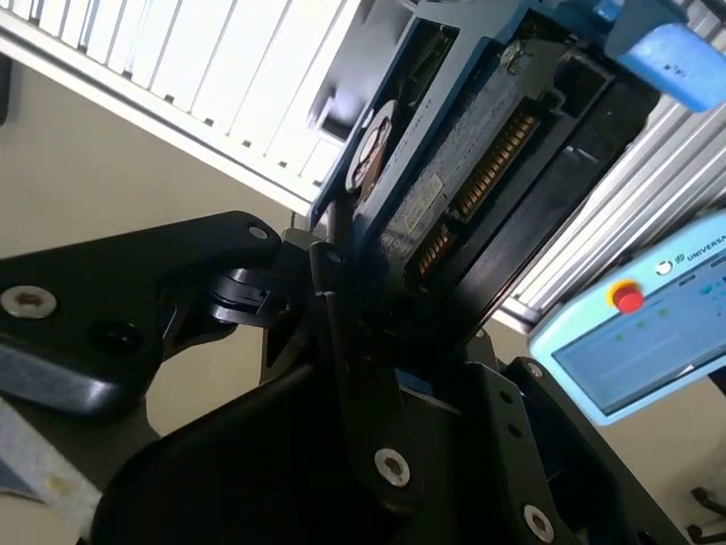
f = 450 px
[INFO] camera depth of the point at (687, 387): 175.4 cm
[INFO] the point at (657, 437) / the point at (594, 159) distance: 232.0 cm
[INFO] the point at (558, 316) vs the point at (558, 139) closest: The point at (558, 139)
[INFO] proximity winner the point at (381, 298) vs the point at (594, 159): The point at (594, 159)
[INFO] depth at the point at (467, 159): 10.4 cm
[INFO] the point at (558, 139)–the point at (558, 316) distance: 47.4 cm
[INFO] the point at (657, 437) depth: 191.2 cm
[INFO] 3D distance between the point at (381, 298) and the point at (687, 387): 213.2 cm
